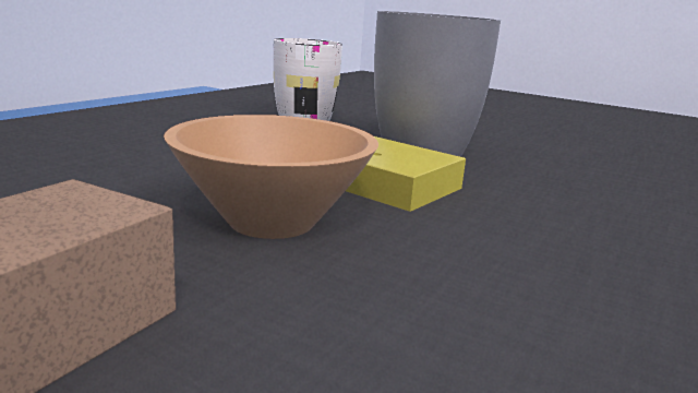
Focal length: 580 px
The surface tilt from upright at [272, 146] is 33°.
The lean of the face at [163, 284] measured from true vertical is 0°.
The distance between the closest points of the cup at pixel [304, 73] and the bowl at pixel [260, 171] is 0.167 m.
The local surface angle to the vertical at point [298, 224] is 36°.
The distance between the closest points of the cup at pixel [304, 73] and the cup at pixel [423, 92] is 0.060 m.
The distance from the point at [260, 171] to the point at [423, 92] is 0.182 m.
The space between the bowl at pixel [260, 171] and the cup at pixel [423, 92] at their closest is 0.091 m.
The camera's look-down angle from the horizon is 19°.
